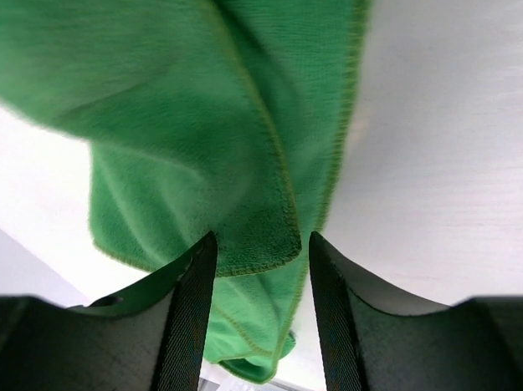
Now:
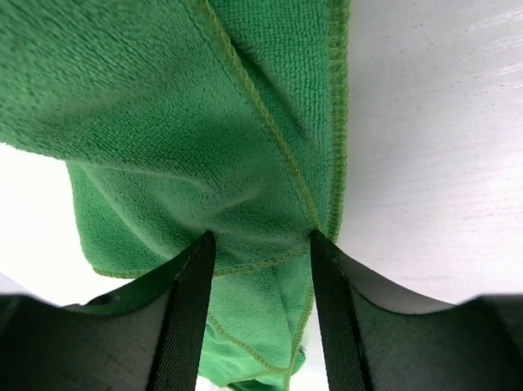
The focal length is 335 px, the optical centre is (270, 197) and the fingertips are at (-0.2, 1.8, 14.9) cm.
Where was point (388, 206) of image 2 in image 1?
[385, 206]
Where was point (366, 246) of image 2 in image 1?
[361, 242]
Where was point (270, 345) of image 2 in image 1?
[256, 325]
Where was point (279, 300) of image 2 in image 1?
[269, 284]
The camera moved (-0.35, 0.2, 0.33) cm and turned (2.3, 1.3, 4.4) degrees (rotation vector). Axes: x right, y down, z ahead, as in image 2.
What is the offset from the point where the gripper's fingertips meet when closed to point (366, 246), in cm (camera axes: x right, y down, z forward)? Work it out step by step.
Match in image 1: (361, 242)
Lens distortion: small
Corrected for the turn = (361, 242) rotated by (-2.3, -1.3, -4.4) degrees = (357, 249)
Disparity in x = 357 - 366 = -9 px, too small to triangulate
Estimated depth ≈ 15.5 cm
Right of the camera = (x - centre x) * depth / focal length = (366 - 270) * 15.5 / 335 = 4.4 cm
Down from the camera = (y - centre y) * depth / focal length = (246 - 197) * 15.5 / 335 = 2.3 cm
Offset = (right, down, depth) - fingertips = (4.4, 2.3, 15.5) - (-0.2, 1.8, 14.9) = (4.6, 0.5, 0.6) cm
Between the fingers? maybe
